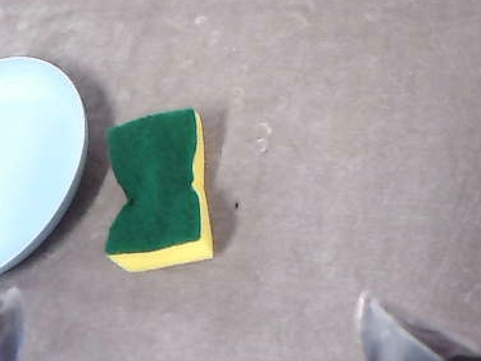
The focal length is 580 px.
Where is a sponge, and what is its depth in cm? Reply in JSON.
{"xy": [162, 230], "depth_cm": 35.4}
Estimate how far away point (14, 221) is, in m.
0.445
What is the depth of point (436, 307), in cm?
31.0
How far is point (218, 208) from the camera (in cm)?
38.6
